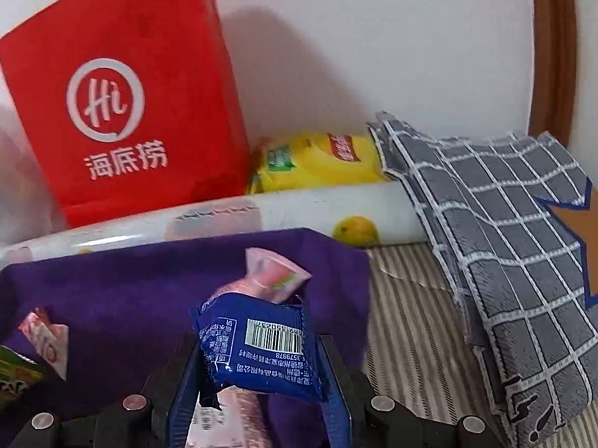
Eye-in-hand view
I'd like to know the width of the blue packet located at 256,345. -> Something like 4.0 cm.
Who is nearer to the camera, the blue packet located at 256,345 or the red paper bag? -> The blue packet is nearer.
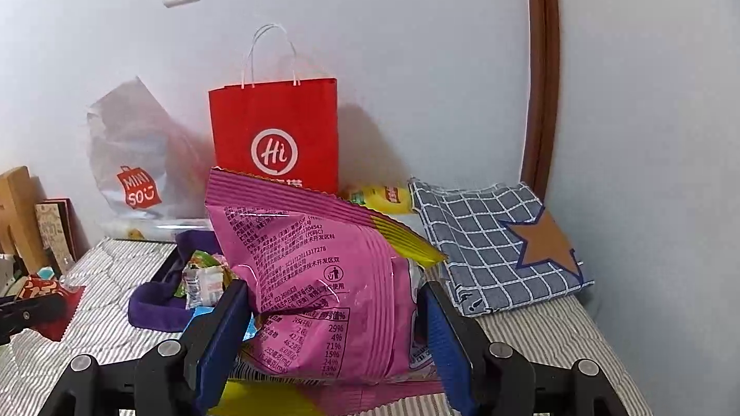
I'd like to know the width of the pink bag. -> Something like 5.8 cm.
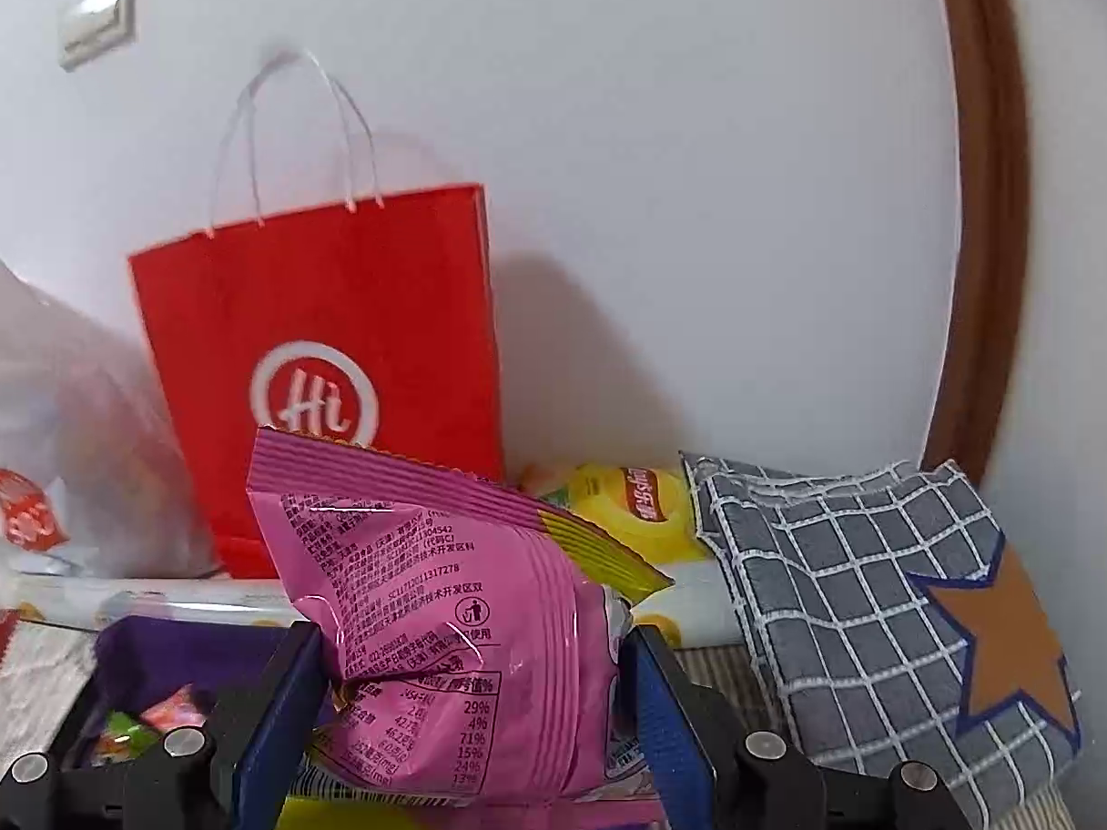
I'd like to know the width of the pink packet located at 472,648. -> Something like 6.0 cm.
